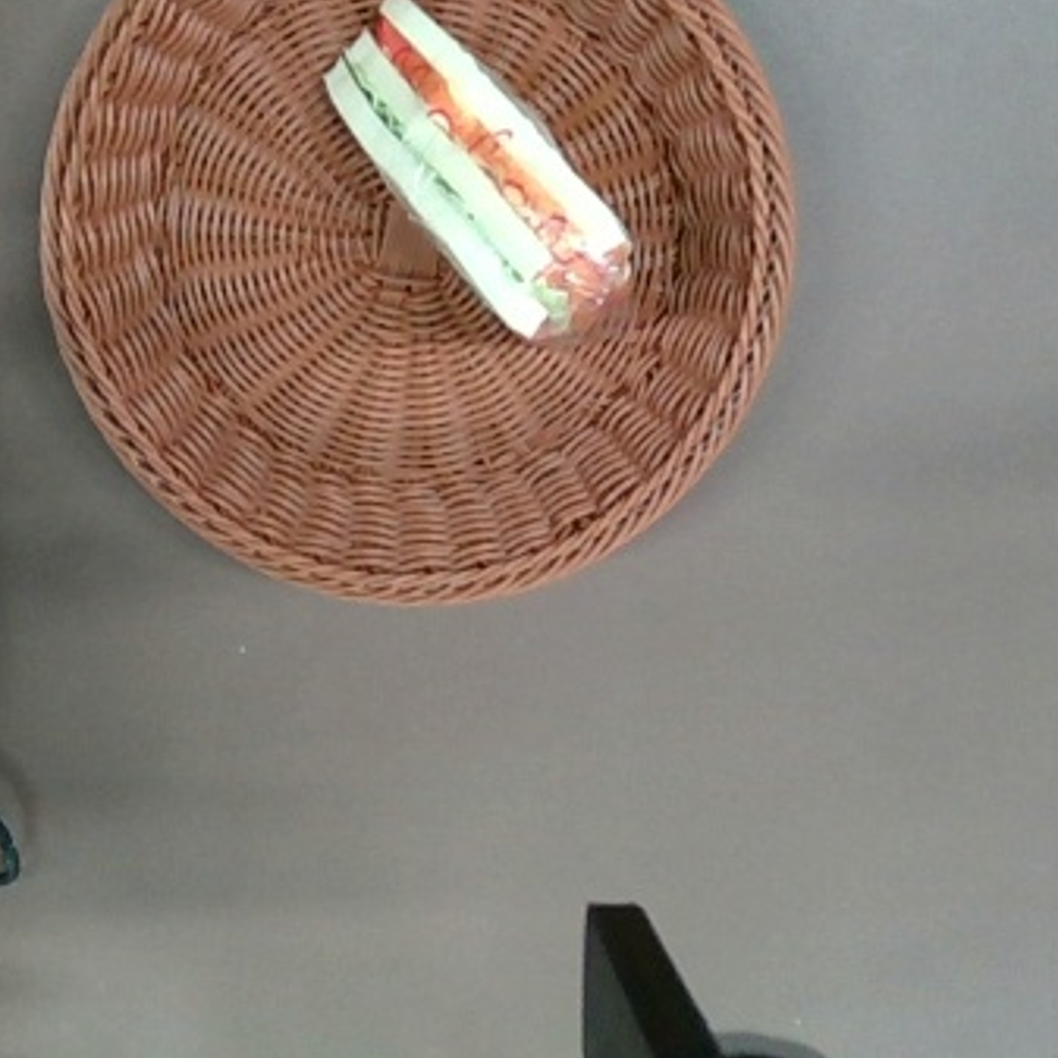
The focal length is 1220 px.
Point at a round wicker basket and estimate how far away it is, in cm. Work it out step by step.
Pixel: (211, 463)
Edge pixels: (42, 226), (792, 226)
Size in the image = 792 - 42 = 750 px
Real size: about 28.9 cm
Distance = focal length * real size / size in the image = 1220 * 28.9 / 750 = 47.0 cm
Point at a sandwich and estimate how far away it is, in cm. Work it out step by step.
Pixel: (478, 164)
Edge pixels: (416, 218), (534, 119)
Size in the image = sqrt((534 - 416)^2 + (218 - 119)^2) = 154 px
Real size: about 5.3 cm
Distance = focal length * real size / size in the image = 1220 * 5.3 / 154 = 42.0 cm
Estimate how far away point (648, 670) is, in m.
0.583
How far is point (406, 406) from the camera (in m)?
0.534
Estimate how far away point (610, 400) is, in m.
0.528
